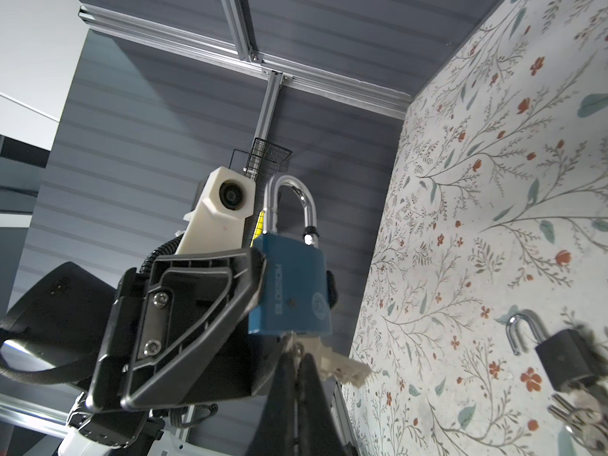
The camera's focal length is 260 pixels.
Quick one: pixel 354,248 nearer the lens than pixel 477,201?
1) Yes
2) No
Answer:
2
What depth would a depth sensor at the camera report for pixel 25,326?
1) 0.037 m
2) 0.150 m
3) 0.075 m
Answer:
2
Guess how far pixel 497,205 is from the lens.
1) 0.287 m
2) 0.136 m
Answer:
1
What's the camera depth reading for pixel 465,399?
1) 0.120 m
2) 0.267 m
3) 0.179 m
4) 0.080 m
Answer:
2
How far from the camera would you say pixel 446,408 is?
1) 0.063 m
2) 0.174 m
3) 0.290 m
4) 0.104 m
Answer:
3
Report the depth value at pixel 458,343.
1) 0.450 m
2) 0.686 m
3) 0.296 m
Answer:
3
